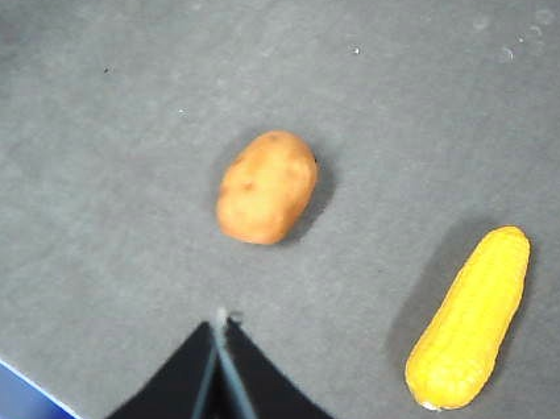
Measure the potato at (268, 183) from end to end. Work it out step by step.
True size ≈ 8.6 cm
Opposite edges: (241, 238), (293, 134)
Size in pixels = √((293 - 241)² + (238 - 134)²) = 116 px
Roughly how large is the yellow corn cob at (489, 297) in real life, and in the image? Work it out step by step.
True size ≈ 12.9 cm
Opposite edges: (424, 406), (525, 239)
Size in pixels = √((525 - 424)² + (406 - 239)²) = 195 px
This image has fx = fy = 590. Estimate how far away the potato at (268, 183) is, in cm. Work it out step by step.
Depth = focal length × true size / size in pixels = 590 × 8.6 / 116 = 43.7 cm
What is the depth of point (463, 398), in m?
0.351
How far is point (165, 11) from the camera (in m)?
0.571
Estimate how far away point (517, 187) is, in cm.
44.0
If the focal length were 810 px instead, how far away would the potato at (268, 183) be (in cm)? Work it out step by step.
Depth = focal length × true size / size in pixels = 810 × 8.6 / 116 = 60.1 cm
